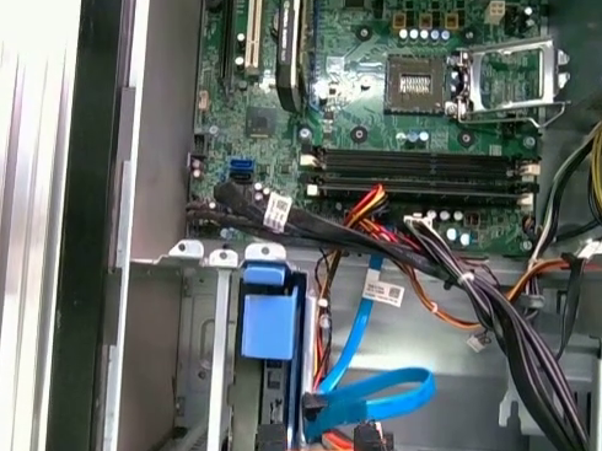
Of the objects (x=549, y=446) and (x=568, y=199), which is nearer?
(x=549, y=446)

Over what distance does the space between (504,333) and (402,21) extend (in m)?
0.225

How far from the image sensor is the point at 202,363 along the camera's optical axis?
0.353m

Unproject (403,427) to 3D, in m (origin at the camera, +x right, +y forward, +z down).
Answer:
(0.074, 0.346, 0.146)

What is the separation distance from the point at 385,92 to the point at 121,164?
0.701 feet

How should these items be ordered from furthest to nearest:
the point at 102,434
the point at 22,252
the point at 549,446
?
the point at 22,252 > the point at 549,446 > the point at 102,434

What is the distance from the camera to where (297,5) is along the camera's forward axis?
0.291 meters

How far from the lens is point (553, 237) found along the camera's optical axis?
1.086 feet

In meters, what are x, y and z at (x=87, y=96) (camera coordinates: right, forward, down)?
(-0.088, 0.200, -0.053)

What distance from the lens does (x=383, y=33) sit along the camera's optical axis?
0.359 m

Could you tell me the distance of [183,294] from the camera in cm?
36.0

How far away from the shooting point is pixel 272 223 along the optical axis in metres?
0.280

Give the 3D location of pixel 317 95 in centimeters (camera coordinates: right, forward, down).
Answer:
(1.2, 35.6, -9.3)

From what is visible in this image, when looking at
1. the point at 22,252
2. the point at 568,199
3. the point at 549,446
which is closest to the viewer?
the point at 549,446

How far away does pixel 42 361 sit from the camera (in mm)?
366

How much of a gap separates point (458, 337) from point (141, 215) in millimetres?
235

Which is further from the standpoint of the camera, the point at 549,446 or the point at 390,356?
the point at 390,356

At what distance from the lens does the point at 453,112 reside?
1.144 ft

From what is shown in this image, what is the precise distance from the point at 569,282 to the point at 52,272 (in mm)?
356

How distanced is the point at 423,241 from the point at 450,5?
0.603 ft

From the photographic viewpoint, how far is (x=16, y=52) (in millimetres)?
391

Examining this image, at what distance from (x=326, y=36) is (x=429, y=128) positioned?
3.96 inches

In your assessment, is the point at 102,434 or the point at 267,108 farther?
the point at 267,108
